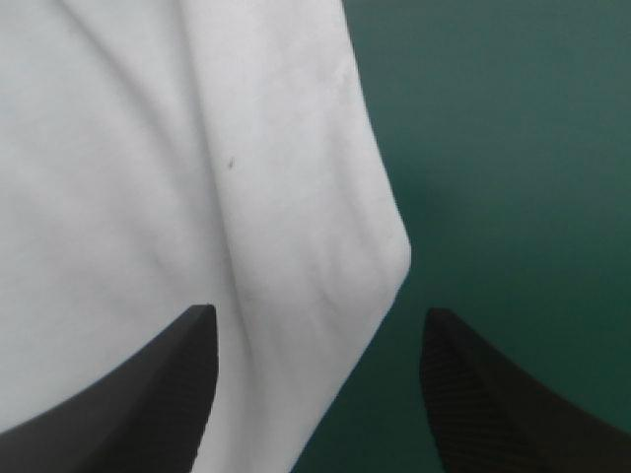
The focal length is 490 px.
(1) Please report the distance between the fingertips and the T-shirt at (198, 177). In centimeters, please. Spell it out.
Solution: Seven centimetres.
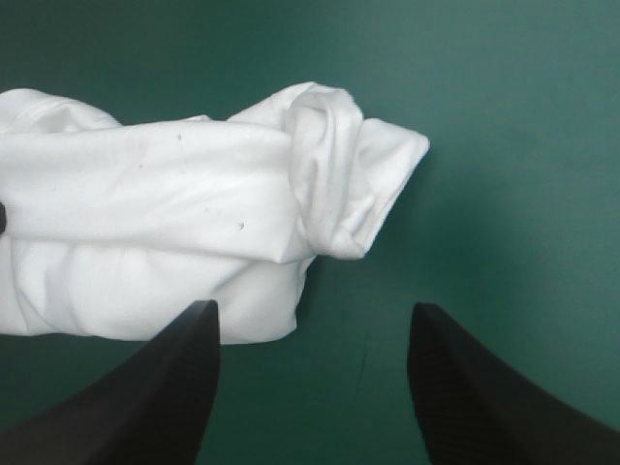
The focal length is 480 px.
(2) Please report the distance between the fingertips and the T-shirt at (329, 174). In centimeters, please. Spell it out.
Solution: Six centimetres.
